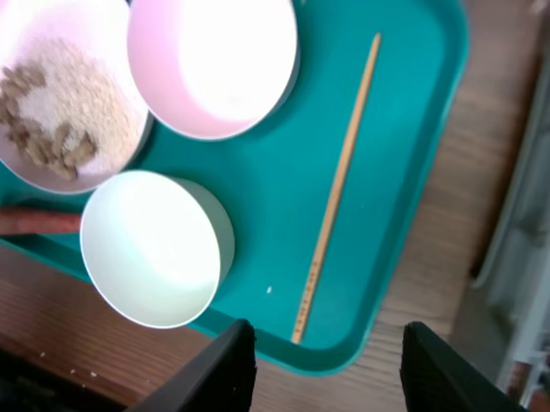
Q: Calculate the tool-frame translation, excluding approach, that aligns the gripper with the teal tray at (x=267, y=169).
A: Left by 1.8 in and down by 0.9 in.
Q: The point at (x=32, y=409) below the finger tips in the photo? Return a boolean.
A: True.
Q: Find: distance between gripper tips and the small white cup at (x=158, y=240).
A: About 10.3 in.
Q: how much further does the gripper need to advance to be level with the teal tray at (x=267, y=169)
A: About 7.8 in.
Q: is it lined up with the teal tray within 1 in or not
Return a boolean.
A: False
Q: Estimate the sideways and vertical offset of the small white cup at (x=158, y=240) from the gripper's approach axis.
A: Left by 5.7 in and down by 3.4 in.
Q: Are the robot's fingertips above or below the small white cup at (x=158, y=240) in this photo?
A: Below.
